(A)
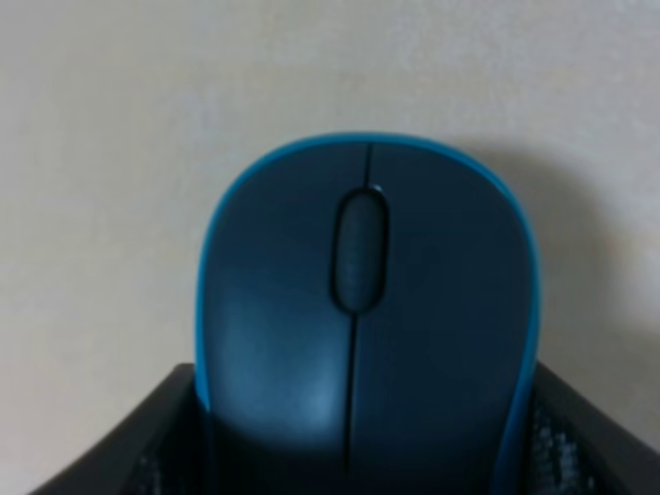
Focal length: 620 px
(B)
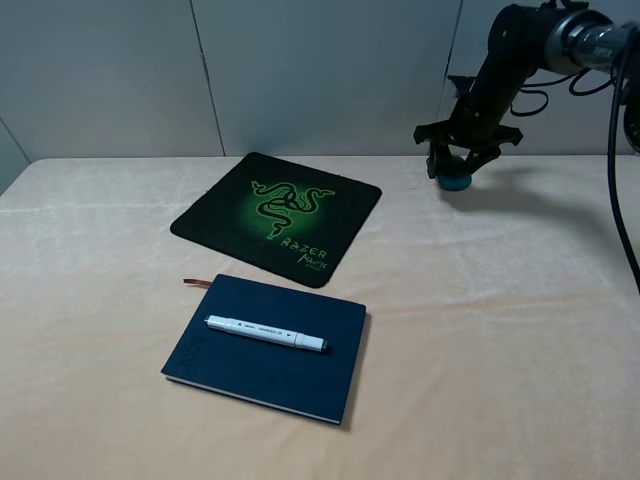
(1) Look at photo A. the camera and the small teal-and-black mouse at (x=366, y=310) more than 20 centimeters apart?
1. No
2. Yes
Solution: 1. No
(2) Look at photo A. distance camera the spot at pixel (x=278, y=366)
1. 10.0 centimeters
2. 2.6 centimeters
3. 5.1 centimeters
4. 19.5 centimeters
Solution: 1. 10.0 centimeters
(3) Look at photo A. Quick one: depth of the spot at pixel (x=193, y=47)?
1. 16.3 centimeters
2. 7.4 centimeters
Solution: 1. 16.3 centimeters
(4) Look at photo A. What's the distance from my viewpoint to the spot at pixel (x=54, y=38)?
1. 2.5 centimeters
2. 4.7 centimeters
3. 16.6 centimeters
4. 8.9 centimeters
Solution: 3. 16.6 centimeters
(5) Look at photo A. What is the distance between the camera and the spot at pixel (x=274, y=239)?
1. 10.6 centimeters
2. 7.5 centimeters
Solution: 1. 10.6 centimeters
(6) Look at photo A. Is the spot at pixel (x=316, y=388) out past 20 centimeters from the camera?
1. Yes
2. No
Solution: 2. No
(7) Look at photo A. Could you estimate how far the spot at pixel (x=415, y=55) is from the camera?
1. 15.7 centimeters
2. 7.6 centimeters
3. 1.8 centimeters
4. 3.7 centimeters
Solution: 1. 15.7 centimeters
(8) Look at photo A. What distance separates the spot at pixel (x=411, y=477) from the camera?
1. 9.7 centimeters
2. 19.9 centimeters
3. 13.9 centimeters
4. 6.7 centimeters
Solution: 1. 9.7 centimeters
